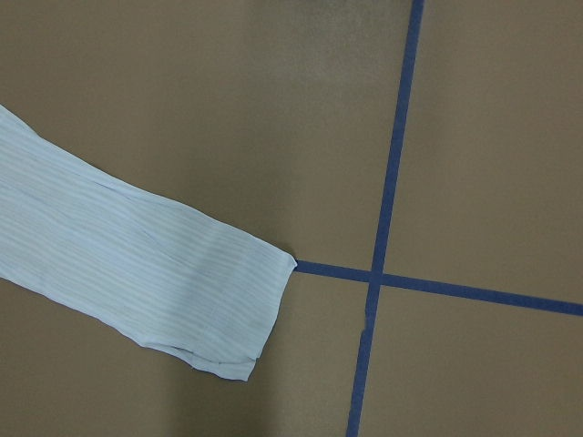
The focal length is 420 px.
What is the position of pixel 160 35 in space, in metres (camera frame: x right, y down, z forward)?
(-0.115, -0.159, 0.368)

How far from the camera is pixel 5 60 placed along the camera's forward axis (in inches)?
14.66

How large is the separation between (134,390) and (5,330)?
126mm

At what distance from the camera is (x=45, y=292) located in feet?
1.198

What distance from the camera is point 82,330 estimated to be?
367mm

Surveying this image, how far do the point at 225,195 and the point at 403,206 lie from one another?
0.152 m

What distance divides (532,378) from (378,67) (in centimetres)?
29.2

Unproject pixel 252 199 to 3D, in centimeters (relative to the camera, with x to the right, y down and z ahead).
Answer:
(-3.4, -1.5, 36.3)

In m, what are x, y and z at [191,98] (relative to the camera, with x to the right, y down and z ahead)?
(-0.087, -0.103, 0.366)

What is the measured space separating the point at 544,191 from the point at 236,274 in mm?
269

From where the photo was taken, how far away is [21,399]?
1.200ft

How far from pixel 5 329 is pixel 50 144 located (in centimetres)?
16.8

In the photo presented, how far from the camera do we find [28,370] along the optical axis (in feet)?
1.202

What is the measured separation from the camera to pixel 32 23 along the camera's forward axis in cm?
37.2

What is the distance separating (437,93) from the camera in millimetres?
357

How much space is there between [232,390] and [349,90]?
0.903ft

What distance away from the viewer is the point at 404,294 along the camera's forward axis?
0.356m

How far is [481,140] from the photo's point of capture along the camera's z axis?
1.166 ft
